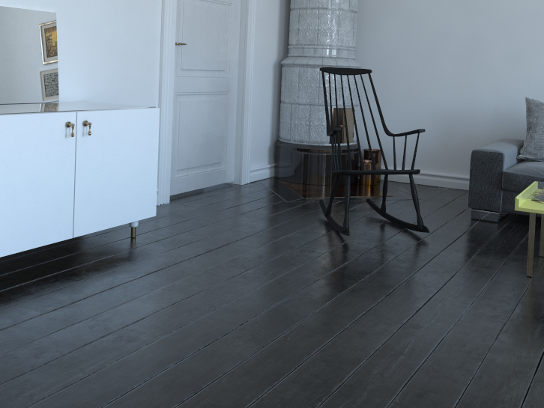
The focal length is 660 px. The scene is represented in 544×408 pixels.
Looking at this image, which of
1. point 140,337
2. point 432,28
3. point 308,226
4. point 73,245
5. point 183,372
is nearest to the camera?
point 183,372

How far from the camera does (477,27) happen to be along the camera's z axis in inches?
211

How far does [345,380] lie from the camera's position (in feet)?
7.27

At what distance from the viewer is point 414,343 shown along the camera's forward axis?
2.49 meters

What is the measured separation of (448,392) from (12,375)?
1.35 meters

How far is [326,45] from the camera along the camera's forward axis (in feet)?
18.0

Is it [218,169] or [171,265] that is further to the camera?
[218,169]

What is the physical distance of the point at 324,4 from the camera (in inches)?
213

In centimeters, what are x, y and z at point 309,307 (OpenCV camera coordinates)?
(16, 42, 283)

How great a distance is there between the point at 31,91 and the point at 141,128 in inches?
24.3

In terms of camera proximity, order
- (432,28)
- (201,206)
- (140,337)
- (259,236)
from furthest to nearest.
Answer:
(432,28) > (201,206) > (259,236) > (140,337)

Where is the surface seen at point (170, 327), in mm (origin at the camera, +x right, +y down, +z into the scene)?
(-374, 450, 2591)

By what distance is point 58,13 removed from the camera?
368cm

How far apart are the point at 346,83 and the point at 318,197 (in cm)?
110

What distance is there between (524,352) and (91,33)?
2922 mm

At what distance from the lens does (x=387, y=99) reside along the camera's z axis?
19.3 feet

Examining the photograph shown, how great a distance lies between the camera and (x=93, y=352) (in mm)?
2372

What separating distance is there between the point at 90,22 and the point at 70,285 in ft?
5.52

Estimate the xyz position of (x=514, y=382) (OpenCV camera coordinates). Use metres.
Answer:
(0.78, 0.57, 2.21)

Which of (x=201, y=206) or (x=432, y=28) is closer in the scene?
(x=201, y=206)

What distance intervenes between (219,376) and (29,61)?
7.14 feet

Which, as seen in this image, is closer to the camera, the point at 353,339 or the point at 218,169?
the point at 353,339

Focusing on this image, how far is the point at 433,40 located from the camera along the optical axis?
558 cm
